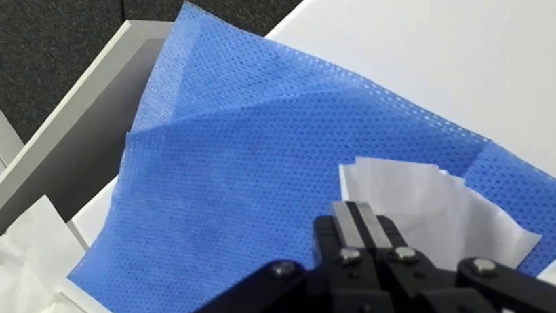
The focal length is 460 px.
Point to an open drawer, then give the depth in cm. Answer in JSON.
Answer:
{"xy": [56, 150], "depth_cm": 47.1}

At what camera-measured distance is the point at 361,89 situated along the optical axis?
0.238m

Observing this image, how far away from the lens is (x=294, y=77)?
26.0 centimetres

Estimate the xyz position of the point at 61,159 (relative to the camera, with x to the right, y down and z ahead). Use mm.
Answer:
(-239, 3, 503)

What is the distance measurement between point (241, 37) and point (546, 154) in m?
0.172

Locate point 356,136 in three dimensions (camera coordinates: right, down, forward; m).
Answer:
(0.041, -0.011, 0.246)

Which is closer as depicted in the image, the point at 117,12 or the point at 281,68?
the point at 281,68

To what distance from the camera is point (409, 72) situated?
0.243m

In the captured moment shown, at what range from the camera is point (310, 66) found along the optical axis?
0.253 meters

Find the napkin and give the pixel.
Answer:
[443, 219]

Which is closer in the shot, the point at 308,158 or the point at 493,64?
the point at 493,64

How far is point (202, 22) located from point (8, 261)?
29.4cm

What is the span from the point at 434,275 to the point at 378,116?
13.1 cm

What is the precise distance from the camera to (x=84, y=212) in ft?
1.200

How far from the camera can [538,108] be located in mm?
224

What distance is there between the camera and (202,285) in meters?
0.322

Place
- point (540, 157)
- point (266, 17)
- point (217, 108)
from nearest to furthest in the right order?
point (540, 157) → point (217, 108) → point (266, 17)

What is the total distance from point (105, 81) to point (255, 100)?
7.98 inches

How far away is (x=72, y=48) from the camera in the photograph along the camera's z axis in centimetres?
148.2
